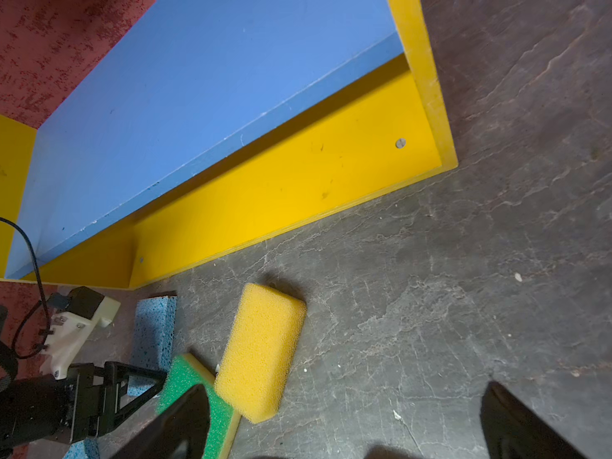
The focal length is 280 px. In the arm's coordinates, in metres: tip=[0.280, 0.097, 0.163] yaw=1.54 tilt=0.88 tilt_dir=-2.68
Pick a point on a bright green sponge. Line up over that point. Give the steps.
Bright green sponge: pixel (189, 374)
Going straight down, the gripper lands at: (438, 362)
Gap right in the picture ≈ -0.276 m
Gap up in the picture ≈ -0.026 m
Picture right, in the arm's axes = (cos(yaw), sin(yaw)) = (cos(1.54), sin(1.54)) = (0.031, 1.000)
Picture up, in the arm's axes = (-sin(yaw), cos(yaw)) = (-1.000, 0.031)
Move = gap right * picture right + gap up * picture up = -0.276 * (0.031, 1.000) + (-0.026) * (-1.000, 0.031) = (0.017, -0.277) m
Target = tip + move = (0.280, 0.097) + (0.017, -0.277) = (0.297, -0.180) m
Length of the move = sqrt(0.017^2 + (-0.277)^2) = 0.278 m
Lined up already (within 0.02 m)? 0.278 >= 0.02, so no
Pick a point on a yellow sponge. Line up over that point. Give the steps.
Yellow sponge: pixel (269, 319)
Going straight down, the gripper lands at: (438, 362)
Gap right in the picture ≈ -0.153 m
Gap up in the picture ≈ 0.032 m
Picture right, in the arm's axes = (cos(yaw), sin(yaw)) = (cos(1.54), sin(1.54)) = (0.031, 1.000)
Picture up, in the arm's axes = (-sin(yaw), cos(yaw)) = (-1.000, 0.031)
Move = gap right * picture right + gap up * picture up = -0.153 * (0.031, 1.000) + 0.032 * (-1.000, 0.031) = (-0.037, -0.152) m
Target = tip + move = (0.280, 0.097) + (-0.037, -0.152) = (0.243, -0.055) m
Length of the move = sqrt((-0.037)^2 + (-0.152)^2) = 0.156 m
Lined up already (within 0.02 m)? 0.156 >= 0.02, so no
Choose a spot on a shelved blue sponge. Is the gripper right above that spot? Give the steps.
Shelved blue sponge: pixel (153, 327)
Going straight down, the gripper lands at: (438, 362)
Gap right in the picture ≈ -0.379 m
Gap up in the picture ≈ 0.023 m
Picture right, in the arm's axes = (cos(yaw), sin(yaw)) = (cos(1.54), sin(1.54)) = (0.031, 1.000)
Picture up, in the arm's axes = (-sin(yaw), cos(yaw)) = (-1.000, 0.031)
Move = gap right * picture right + gap up * picture up = -0.379 * (0.031, 1.000) + 0.023 * (-1.000, 0.031) = (-0.035, -0.378) m
Target = tip + move = (0.280, 0.097) + (-0.035, -0.378) = (0.245, -0.281) m
Length of the move = sqrt((-0.035)^2 + (-0.378)^2) = 0.380 m
Lined up (within 0.02 m)? 0.380 >= 0.02, so no
